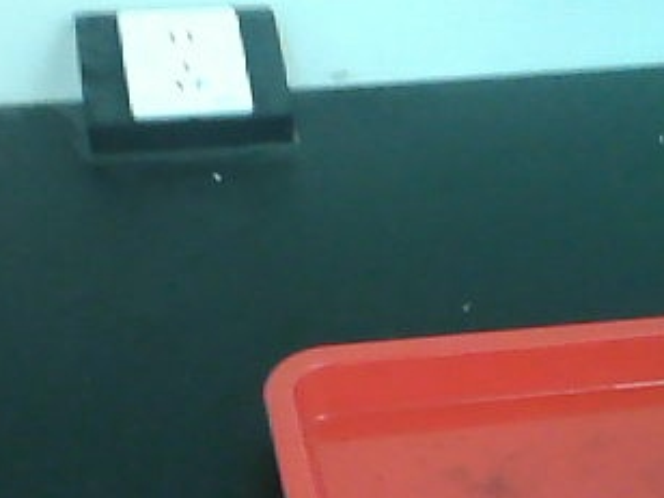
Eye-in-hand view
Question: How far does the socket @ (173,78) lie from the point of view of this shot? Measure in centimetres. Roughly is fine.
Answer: ~76 centimetres

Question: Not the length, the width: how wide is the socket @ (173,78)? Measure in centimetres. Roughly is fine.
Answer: ~14 centimetres

